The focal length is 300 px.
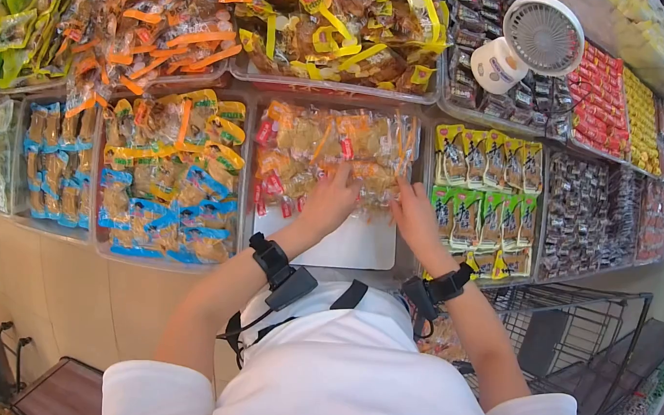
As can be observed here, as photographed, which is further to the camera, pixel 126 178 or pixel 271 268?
pixel 126 178

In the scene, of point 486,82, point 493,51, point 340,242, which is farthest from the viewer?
point 340,242

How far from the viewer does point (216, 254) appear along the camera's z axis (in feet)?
1.495

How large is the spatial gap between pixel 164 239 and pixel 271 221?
0.644ft

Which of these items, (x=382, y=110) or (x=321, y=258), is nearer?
(x=382, y=110)

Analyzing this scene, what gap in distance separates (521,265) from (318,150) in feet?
1.613

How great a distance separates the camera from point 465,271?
0.393 meters

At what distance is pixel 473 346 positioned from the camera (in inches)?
13.57

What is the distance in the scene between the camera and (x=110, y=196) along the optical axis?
42.9 cm

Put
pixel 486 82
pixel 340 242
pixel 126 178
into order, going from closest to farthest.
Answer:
pixel 486 82 → pixel 126 178 → pixel 340 242

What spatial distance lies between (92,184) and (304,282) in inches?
16.51

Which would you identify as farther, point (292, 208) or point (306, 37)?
point (292, 208)

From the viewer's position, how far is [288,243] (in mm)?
391

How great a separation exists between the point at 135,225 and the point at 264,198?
0.801 feet

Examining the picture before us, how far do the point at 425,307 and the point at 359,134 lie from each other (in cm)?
28.6

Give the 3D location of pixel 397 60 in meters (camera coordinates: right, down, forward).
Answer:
(0.086, -0.190, 0.349)

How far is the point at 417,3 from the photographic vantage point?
1.011ft

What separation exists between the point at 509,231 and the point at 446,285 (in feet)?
0.797

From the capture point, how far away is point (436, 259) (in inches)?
16.00

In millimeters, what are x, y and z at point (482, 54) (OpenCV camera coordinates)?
(211, -206, 336)

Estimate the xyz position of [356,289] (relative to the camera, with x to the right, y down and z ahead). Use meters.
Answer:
(0.035, 0.118, 0.418)

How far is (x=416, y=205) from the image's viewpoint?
1.420 feet

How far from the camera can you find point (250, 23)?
0.367m
